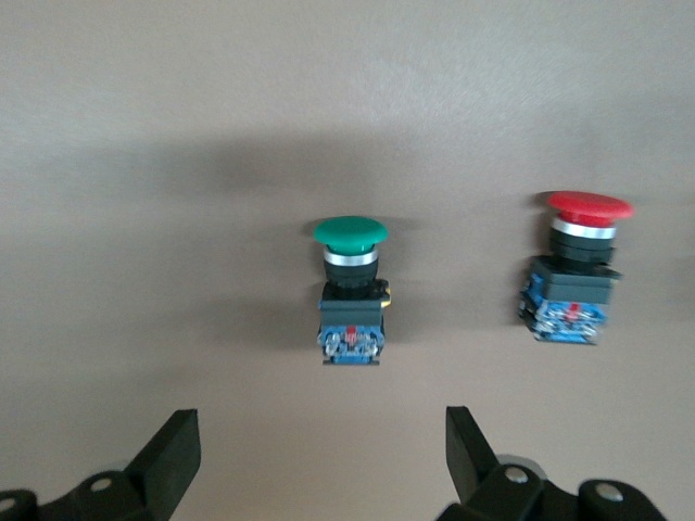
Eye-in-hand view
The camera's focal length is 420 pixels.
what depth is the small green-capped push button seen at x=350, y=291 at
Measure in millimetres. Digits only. 222
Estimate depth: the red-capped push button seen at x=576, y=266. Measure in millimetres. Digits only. 213
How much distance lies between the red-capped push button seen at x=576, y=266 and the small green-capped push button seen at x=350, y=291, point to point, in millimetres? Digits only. 116
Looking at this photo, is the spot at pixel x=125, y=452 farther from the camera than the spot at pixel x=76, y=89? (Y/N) Y.
